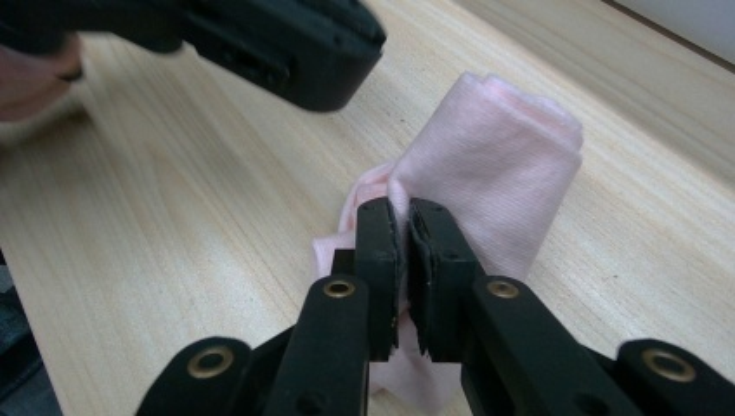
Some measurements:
Query: Give me the range from the camera to the surface at x=479, y=370. Answer in a sentence.
Result: The z-distance from the camera to the surface at x=479, y=370 is 6.5 centimetres.
Query: In this picture, how far from the camera is the surface at x=250, y=101? Answer in a sentence.
Result: The surface at x=250, y=101 sits 16.2 centimetres from the camera.
Query: The surface at x=170, y=333 or the cloth at x=503, y=148: which one is farther away from the camera? Answer in a sentence.
Result: Depth comparison of the surface at x=170, y=333 and the cloth at x=503, y=148: the farther is the surface at x=170, y=333.
